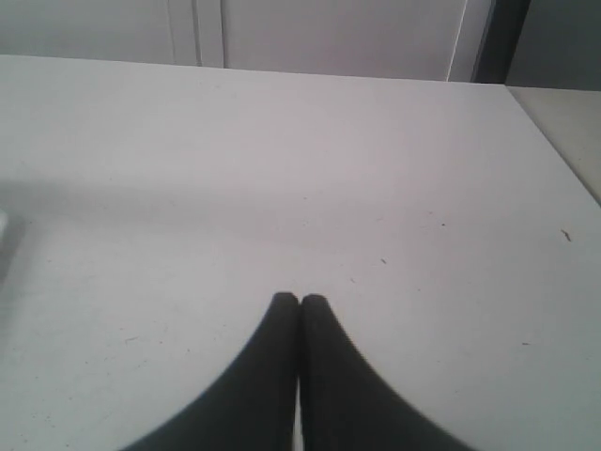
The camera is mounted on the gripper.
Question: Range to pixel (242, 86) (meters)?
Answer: 0.650m

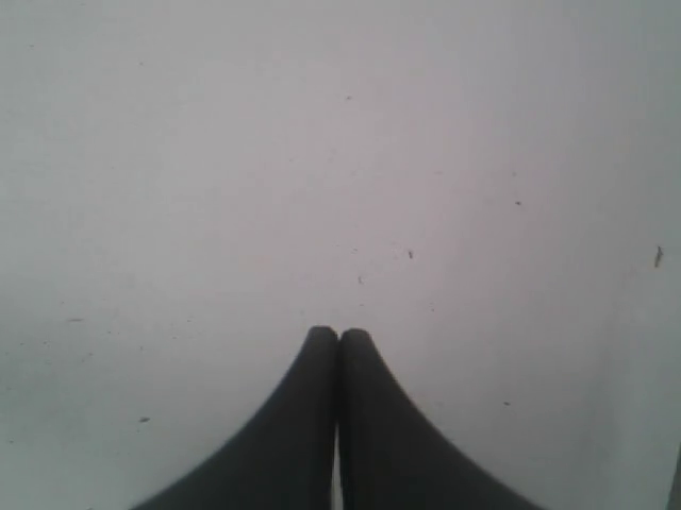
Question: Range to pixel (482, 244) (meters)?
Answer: 0.330m

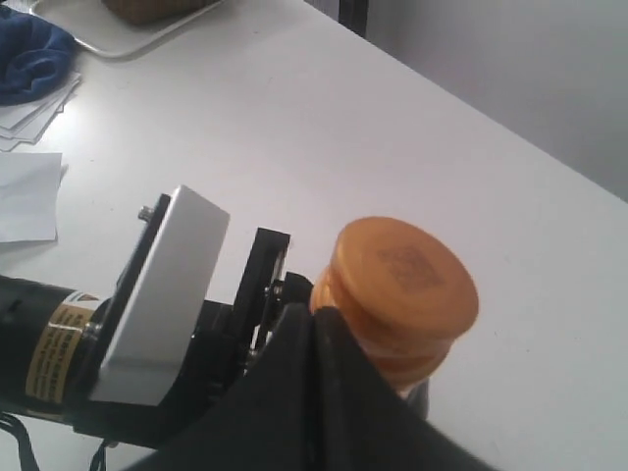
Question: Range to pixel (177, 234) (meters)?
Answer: 0.169m

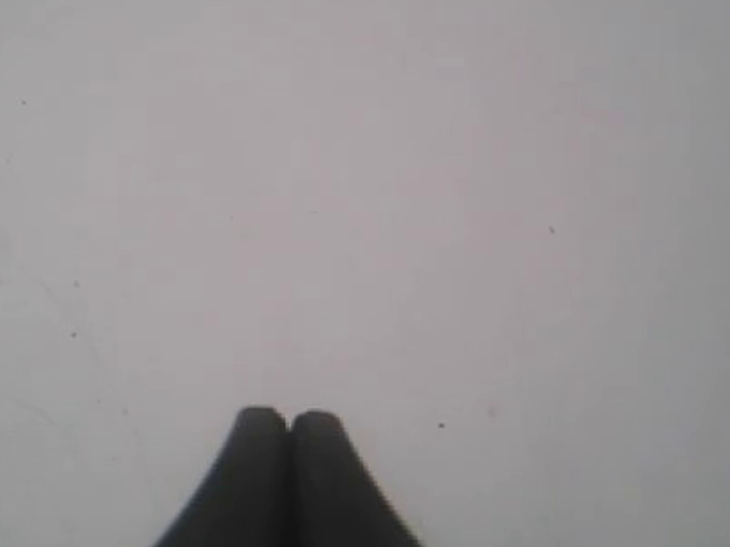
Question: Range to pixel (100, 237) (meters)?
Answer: 0.290m

